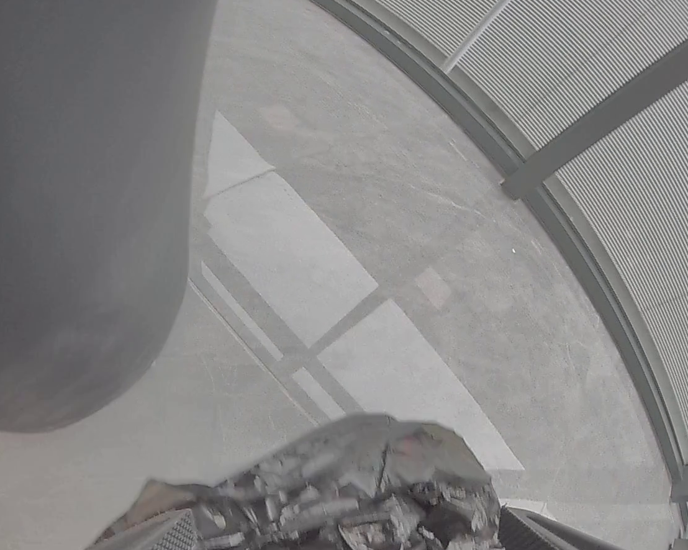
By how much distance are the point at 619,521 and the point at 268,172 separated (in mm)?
1220

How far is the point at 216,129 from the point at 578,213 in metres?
1.013

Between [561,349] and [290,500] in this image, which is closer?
[290,500]

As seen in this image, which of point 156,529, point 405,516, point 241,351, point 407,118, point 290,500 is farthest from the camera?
point 407,118

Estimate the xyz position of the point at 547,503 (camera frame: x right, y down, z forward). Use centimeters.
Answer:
(41.9, 43.1, 46.5)

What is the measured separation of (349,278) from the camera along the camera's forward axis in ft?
1.640

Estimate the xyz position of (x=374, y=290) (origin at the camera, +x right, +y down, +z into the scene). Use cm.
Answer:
(4.7, 2.4, 50.8)

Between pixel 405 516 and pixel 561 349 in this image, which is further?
pixel 561 349

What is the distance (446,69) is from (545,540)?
1186 mm

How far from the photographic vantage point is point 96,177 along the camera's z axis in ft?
0.302

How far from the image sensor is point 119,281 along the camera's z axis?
0.474 feet

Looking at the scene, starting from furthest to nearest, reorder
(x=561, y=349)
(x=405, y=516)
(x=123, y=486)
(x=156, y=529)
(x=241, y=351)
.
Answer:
(x=561, y=349), (x=241, y=351), (x=123, y=486), (x=405, y=516), (x=156, y=529)

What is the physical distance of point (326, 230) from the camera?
20.65 inches

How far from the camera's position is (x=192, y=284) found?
0.391 metres

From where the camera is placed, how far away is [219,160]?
506 millimetres

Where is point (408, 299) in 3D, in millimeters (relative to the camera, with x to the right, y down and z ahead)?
(108, 39, 531)

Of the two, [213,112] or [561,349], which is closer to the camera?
[213,112]

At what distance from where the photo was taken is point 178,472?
27.6 centimetres

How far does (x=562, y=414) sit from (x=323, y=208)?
66.7cm

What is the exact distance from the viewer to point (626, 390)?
31.45 inches

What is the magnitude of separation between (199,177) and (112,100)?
17.20 inches

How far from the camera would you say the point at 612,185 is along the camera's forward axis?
0.783 m

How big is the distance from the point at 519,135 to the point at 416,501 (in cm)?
107.1
